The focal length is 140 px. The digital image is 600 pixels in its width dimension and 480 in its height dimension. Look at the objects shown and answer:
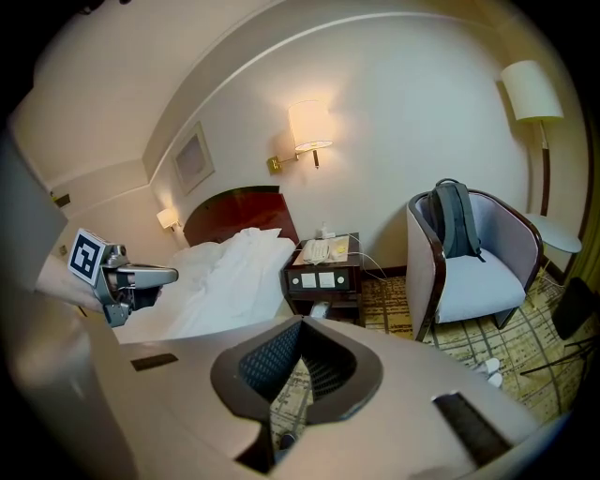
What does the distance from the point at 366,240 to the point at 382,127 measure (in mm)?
837

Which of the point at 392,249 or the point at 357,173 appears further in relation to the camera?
the point at 392,249

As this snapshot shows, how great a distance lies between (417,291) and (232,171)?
1.718 metres

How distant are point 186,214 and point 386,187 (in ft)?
8.204

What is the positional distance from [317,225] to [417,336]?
1.048 m

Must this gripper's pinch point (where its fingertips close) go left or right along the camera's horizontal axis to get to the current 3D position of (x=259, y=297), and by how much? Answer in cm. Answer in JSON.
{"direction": "left", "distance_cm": 22.2}

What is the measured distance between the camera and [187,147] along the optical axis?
1.237 metres

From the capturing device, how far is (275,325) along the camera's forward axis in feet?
0.284

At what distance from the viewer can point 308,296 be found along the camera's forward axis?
2.885 feet

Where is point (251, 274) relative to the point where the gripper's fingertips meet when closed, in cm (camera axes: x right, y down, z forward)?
(-26.9, 12.2, 66.8)

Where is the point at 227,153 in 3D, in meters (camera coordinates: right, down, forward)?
(-0.692, -0.858, 1.127)

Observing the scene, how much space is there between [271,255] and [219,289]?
42.4 cm

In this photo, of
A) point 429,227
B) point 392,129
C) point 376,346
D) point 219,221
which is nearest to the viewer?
point 376,346

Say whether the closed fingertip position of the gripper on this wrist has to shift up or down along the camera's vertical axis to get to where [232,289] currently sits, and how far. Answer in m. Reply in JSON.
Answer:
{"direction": "down", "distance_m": 0.183}

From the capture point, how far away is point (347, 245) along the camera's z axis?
948 mm

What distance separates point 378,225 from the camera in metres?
1.015

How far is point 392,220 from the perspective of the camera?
3.148ft

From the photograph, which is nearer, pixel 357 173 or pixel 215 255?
pixel 357 173

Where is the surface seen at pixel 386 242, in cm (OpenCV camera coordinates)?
(70.4, -1.0, 105.1)

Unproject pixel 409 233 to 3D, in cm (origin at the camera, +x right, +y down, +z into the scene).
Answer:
(70.7, -6.3, 78.8)

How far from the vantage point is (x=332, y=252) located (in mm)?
865

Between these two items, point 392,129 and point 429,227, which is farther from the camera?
point 392,129

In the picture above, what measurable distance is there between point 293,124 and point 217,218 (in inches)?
52.37

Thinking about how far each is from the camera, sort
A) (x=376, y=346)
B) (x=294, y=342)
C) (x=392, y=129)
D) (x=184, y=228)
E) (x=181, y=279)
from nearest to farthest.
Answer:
(x=376, y=346)
(x=294, y=342)
(x=392, y=129)
(x=181, y=279)
(x=184, y=228)

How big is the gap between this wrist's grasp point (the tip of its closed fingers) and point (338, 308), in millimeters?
992

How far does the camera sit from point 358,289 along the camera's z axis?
0.731 metres

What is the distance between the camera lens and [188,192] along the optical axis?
5.076ft
